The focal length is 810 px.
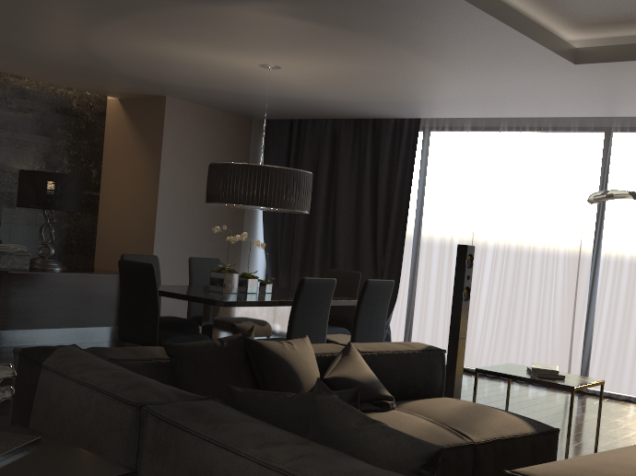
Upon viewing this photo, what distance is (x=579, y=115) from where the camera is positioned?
23.1 feet

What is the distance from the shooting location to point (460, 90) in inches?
255

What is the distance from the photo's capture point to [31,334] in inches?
298

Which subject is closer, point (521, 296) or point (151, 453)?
point (151, 453)

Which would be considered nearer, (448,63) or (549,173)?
(448,63)

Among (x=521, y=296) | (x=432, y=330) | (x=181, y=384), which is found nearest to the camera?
(x=181, y=384)

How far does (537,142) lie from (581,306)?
5.39ft

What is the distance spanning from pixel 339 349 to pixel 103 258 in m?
5.14

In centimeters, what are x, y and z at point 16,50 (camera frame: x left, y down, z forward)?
(240, -149, 661)

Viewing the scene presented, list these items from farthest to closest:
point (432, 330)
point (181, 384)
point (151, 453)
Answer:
1. point (432, 330)
2. point (181, 384)
3. point (151, 453)

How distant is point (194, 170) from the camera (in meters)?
8.59

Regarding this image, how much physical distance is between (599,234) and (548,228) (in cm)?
50

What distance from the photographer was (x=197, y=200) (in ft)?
28.4

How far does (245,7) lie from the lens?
469 centimetres

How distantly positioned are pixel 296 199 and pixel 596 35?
2.35 meters

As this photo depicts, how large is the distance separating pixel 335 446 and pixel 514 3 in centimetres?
333

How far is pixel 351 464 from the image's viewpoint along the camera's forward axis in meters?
1.94

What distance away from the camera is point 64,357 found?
10.2ft

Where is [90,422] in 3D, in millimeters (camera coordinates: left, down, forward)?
(748, 608, 2680)

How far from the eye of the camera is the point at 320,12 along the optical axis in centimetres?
463

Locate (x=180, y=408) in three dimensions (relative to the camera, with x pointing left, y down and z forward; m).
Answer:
(0.41, 0.51, 2.41)

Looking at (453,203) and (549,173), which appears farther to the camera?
(453,203)

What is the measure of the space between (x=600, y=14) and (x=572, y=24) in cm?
27
